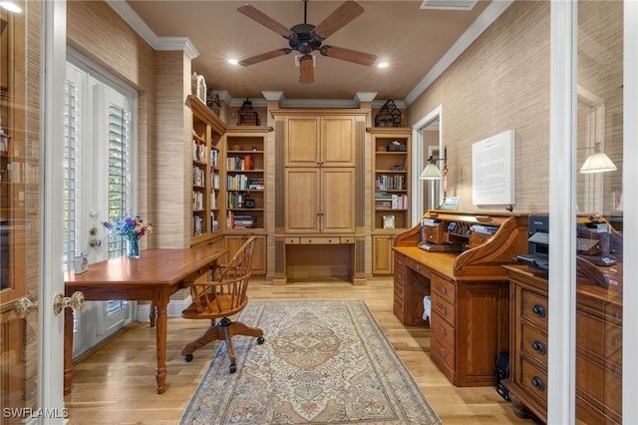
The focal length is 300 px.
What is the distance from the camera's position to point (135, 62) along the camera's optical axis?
115 inches

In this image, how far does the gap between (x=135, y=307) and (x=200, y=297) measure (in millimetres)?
1203

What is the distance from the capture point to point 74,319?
7.40 ft

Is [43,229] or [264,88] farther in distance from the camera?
[264,88]

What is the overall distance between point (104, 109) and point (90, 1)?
2.61ft

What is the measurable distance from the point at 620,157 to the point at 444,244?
2394 mm

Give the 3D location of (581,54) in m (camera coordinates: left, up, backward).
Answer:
(-0.82, 0.49, -0.95)

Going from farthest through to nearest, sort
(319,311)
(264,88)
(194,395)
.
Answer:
(264,88) > (319,311) > (194,395)

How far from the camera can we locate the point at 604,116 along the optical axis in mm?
944

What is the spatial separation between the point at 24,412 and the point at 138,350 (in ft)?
6.80

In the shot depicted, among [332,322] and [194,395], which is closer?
[194,395]

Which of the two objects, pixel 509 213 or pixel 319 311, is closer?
pixel 509 213

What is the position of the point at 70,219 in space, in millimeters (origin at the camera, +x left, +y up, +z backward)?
(1914, -58, -2346)

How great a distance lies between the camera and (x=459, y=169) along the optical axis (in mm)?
3438

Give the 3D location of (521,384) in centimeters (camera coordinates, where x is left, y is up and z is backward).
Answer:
(-117, -100, -177)

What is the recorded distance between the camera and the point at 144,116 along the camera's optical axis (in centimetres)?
314

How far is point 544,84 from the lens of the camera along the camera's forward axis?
7.04ft

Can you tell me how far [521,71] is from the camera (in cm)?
238

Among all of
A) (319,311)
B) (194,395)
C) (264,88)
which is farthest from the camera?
(264,88)

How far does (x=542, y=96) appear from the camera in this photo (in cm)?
217

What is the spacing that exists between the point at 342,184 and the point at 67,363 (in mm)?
3678

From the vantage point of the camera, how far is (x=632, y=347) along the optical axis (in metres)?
0.72

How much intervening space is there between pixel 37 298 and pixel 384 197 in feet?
15.5
